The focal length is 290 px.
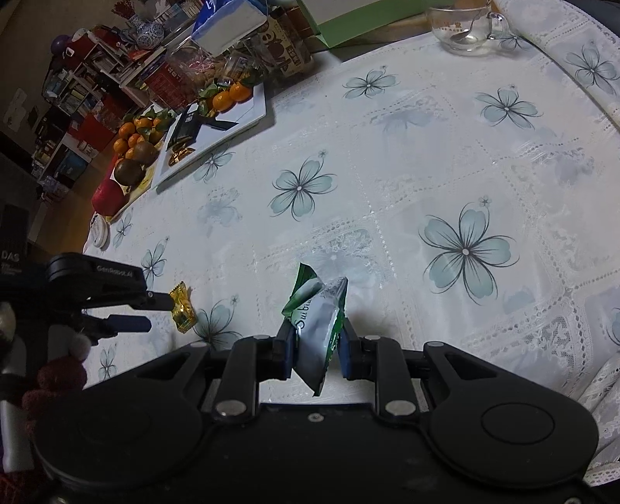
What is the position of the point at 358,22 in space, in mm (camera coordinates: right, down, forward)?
(61, -348, 328)

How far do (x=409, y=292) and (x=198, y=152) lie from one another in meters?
0.368

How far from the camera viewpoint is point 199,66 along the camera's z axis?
513 mm

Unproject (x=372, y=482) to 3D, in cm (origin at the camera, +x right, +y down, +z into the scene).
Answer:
(0.9, 3.8, 3.7)

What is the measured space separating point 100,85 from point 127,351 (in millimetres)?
2887

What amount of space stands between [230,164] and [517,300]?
1.218 feet

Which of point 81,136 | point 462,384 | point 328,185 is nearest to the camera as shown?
point 462,384

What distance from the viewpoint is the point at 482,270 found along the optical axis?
19.1cm

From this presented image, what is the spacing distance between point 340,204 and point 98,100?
10.117 feet

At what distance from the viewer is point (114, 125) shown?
2058 mm

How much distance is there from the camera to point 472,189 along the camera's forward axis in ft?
0.718

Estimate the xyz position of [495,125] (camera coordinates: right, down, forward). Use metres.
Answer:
(0.179, -0.131, 0.231)

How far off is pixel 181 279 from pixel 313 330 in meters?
0.263

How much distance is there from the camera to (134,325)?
249 millimetres

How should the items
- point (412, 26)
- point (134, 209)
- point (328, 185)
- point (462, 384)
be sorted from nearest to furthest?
1. point (462, 384)
2. point (328, 185)
3. point (412, 26)
4. point (134, 209)

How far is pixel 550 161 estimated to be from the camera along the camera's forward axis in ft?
0.627

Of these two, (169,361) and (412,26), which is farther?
(412,26)

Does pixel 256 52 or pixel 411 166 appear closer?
pixel 411 166

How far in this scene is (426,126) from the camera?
0.874 feet

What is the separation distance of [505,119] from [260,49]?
1.158ft

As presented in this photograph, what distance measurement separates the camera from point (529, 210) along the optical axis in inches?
7.40

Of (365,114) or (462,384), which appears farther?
(365,114)

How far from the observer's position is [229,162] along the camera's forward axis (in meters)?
0.384
